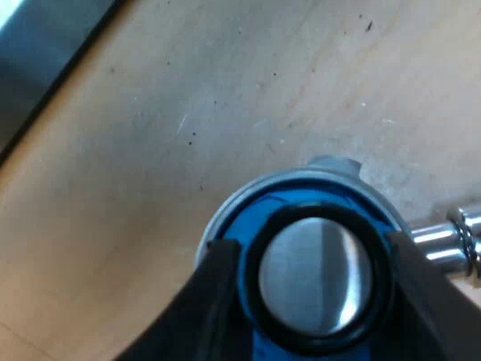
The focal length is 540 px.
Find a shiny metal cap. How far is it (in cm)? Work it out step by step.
Position in the image: (316, 273)
Opposite edges: (275, 236), (356, 318)
Apparent size = sqrt((356 - 275)^2 + (318 - 236)^2) = 115 px
True size: about 1.8 cm
Distance from the camera = focal length * true size / apparent size = 540 * 1.8 / 115 = 8.5 cm
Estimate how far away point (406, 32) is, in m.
0.188
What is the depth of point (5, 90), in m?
0.142
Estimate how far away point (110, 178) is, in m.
0.179
